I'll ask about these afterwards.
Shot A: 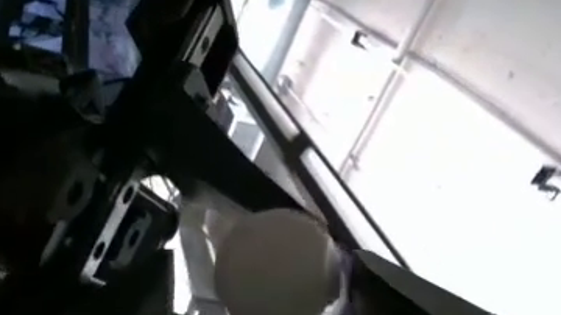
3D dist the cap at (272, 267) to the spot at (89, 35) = 1.13 metres
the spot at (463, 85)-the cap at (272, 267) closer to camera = the cap at (272, 267)
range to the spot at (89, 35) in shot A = 1.11 metres
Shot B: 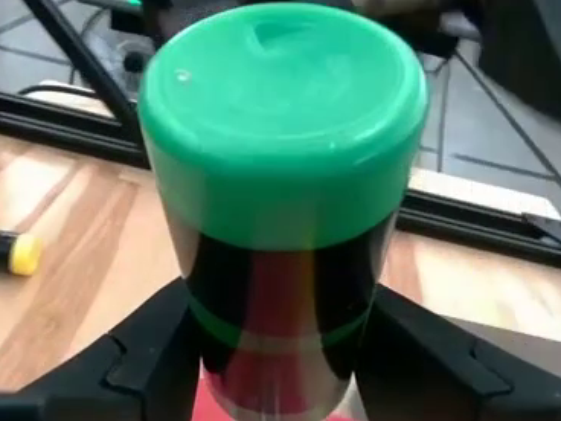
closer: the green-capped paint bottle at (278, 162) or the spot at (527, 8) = the green-capped paint bottle at (278, 162)
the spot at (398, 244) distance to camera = 0.58 metres
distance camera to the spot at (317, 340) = 0.08 metres
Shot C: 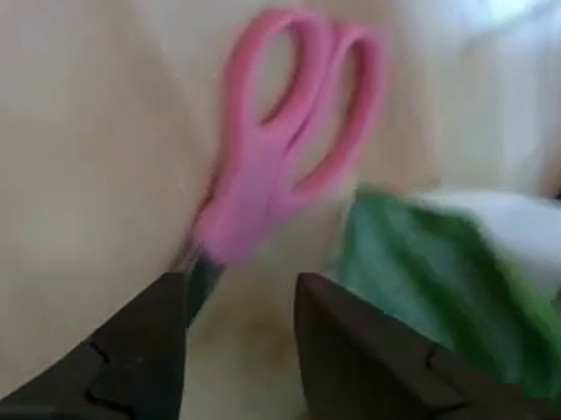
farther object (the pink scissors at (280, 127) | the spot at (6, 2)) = the pink scissors at (280, 127)
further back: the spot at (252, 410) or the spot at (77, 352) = the spot at (252, 410)
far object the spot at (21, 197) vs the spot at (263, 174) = the spot at (263, 174)
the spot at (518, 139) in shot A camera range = 2.77 metres
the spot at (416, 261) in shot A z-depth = 3.23 metres
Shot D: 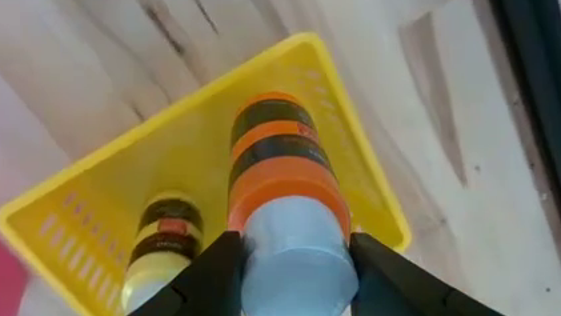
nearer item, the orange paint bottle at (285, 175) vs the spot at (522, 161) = the orange paint bottle at (285, 175)
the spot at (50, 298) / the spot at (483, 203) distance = 0.27 metres
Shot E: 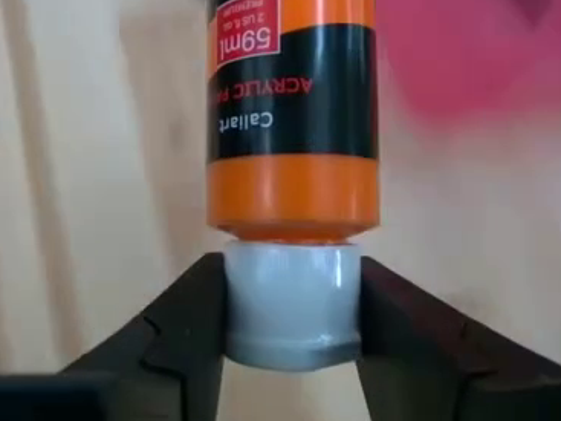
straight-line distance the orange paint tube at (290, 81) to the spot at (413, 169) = 0.15 metres
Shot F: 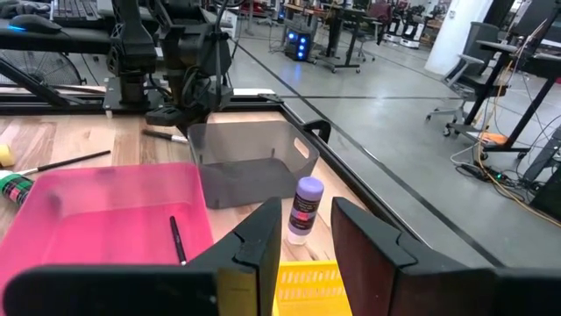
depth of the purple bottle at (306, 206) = 0.36 metres
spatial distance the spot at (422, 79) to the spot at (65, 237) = 5.97 metres
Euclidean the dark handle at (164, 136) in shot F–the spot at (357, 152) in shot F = 2.19 metres
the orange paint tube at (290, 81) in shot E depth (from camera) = 0.08 metres
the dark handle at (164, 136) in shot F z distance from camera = 0.59 metres
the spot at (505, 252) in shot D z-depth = 0.29 metres
